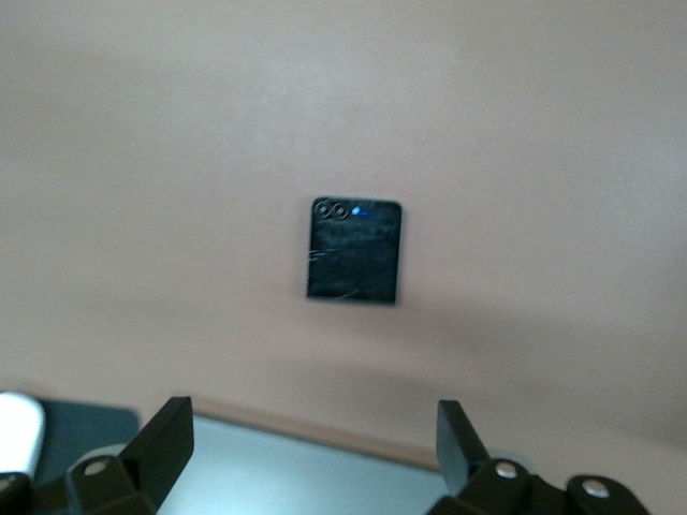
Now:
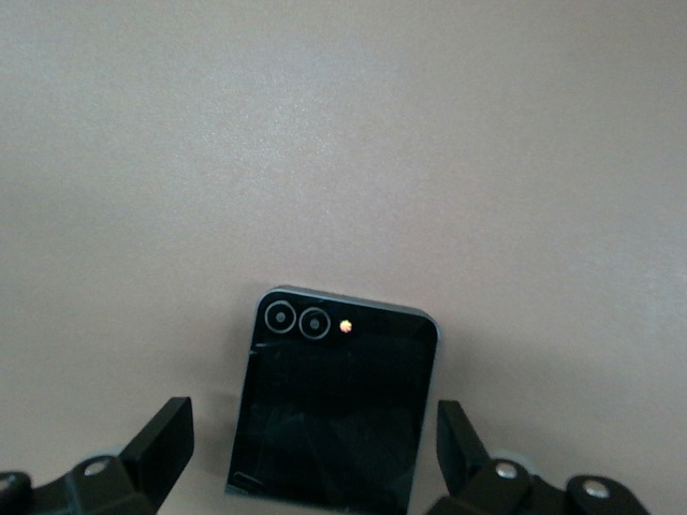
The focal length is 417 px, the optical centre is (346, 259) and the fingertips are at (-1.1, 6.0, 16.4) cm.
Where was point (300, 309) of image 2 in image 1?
[332, 204]
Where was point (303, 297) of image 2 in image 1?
[334, 199]
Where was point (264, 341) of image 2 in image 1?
[316, 222]
